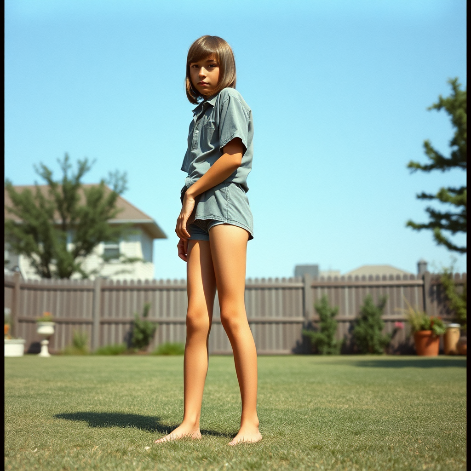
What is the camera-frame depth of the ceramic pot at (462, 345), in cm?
1028.1
